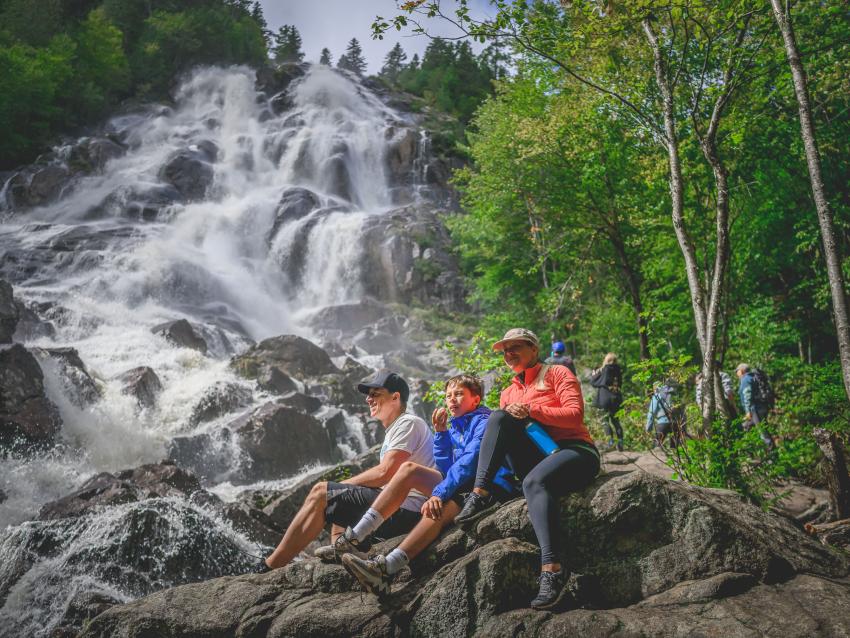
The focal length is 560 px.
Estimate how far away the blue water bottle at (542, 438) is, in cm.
378.8
